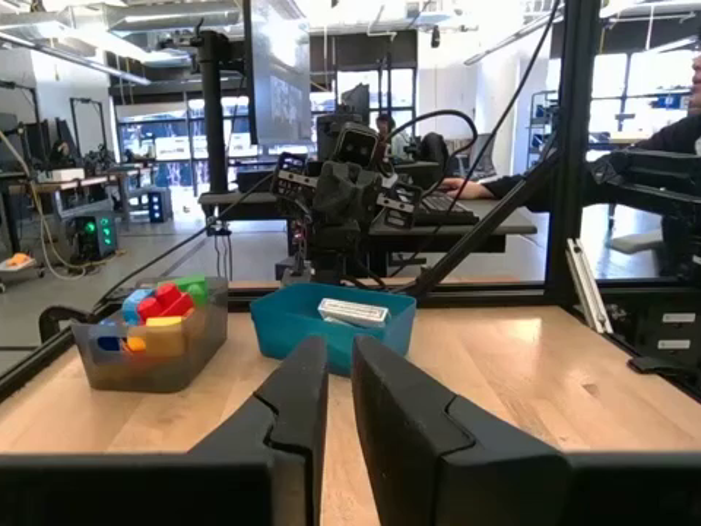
1. Quick sanity check: is the translucent grey bin near (x=155, y=364) closer than 93 centimetres to the end effector tips?
Yep.
